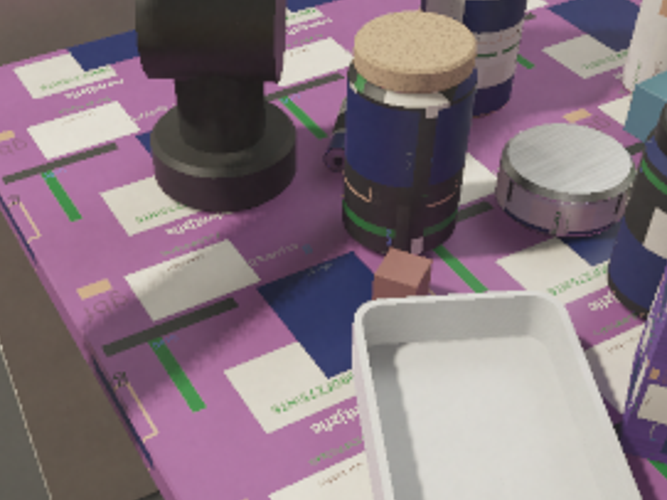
Q1. Estimate the real-world distance between the can near 483,1 and the jar near 407,131. (Unit: meters)
A1. Approx. 0.169 m.

Q2. Estimate the real-world distance between point 653,225 and point 552,378. (Unit: meters)
A2. Approx. 0.098 m.

Q3. Estimate the real-world distance between point 449,365 and point 188,3. (Unit: meters)
A3. Approx. 0.256 m.

Q4. Estimate the real-world distance between point 289,48 and point 503,486. (Unit: meters)
A4. Approx. 0.456 m.

